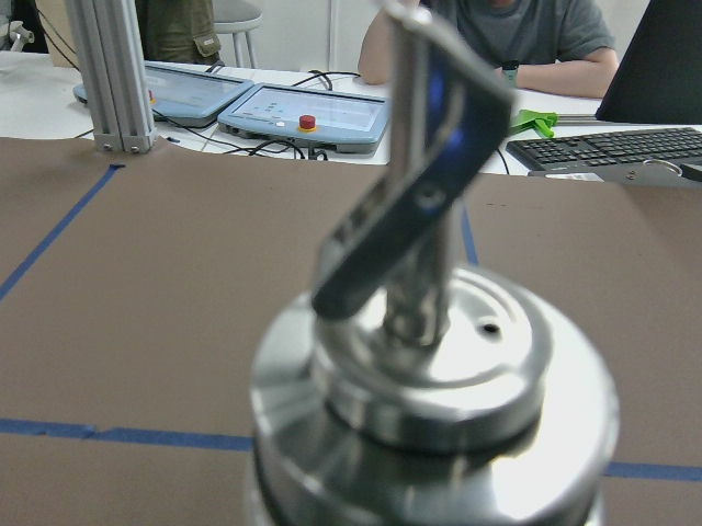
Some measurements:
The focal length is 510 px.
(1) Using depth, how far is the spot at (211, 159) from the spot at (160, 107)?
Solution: approx. 0.391 m
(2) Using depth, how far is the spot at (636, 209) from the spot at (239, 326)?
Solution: approx. 0.468 m
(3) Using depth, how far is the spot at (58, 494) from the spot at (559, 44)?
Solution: approx. 1.333 m
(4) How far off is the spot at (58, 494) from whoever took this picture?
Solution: approx. 0.282 m
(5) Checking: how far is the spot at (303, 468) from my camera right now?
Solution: approx. 0.118 m
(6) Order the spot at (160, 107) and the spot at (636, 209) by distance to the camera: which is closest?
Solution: the spot at (636, 209)
